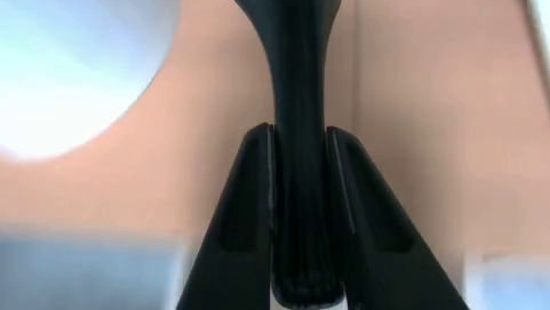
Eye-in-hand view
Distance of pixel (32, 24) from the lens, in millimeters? around 162 mm
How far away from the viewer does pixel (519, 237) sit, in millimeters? around 164 mm
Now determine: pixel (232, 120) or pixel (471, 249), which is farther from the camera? pixel (232, 120)
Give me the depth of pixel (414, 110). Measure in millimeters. around 190 mm
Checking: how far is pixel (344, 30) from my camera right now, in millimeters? around 213 mm
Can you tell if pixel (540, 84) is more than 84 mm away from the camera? yes
